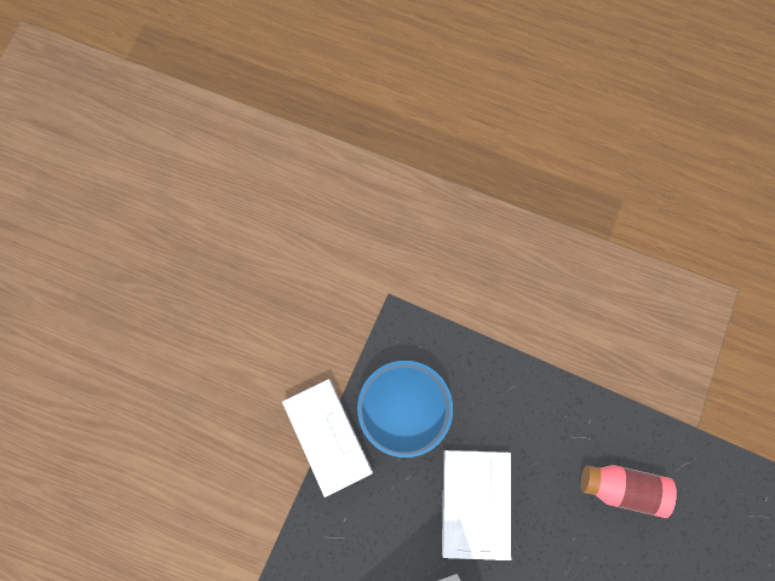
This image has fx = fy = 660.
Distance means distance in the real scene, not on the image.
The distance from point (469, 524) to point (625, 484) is 176 millimetres.
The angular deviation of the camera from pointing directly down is 12°.
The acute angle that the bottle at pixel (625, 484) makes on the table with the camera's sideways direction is 13°.
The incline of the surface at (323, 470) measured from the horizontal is 0°.
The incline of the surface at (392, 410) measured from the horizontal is 0°.
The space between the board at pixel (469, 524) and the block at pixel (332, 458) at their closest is 81 millimetres.
